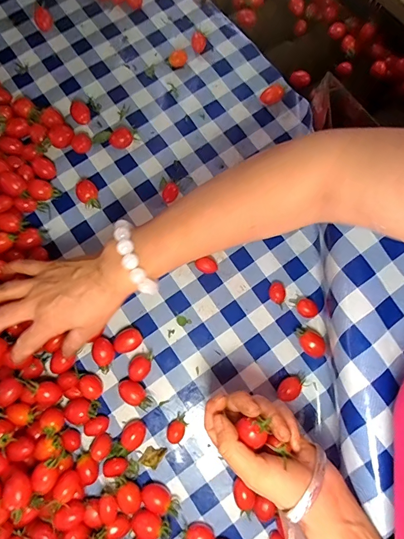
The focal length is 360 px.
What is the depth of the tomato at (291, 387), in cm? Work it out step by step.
Edge pixels: (289, 375), (289, 402)
True size ~ 3.0 cm
Apparent size = 402 - 375 = 27 px
Distance = focal length * true size / apparent size = 360 * 3.0 / 27 = 40.0 cm
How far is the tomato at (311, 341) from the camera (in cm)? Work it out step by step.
Edge pixels: (301, 327), (318, 358)
True size ~ 4.2 cm
Apparent size = sqrt((318 - 301)**2 + (358 - 327)**2) = 35 px
Distance = focal length * true size / apparent size = 360 * 4.2 / 35 = 43.2 cm
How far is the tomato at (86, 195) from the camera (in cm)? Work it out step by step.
Edge pixels: (88, 179), (88, 207)
True size ~ 3.6 cm
Apparent size = 207 - 179 = 28 px
Distance = focal length * true size / apparent size = 360 * 3.6 / 28 = 46.3 cm
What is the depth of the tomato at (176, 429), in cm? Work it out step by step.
Edge pixels: (180, 417), (172, 444)
True size ~ 3.2 cm
Apparent size = sqrt((180 - 172)**2 + (444 - 417)**2) = 28 px
Distance = focal length * true size / apparent size = 360 * 3.2 / 28 = 41.1 cm
